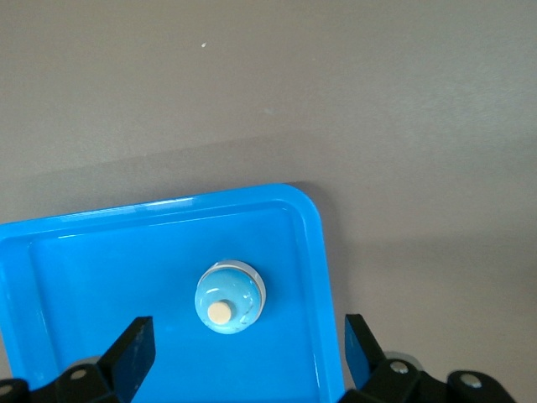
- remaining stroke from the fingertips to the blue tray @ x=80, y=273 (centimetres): 17
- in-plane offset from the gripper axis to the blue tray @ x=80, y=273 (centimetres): 18 left / 3 down
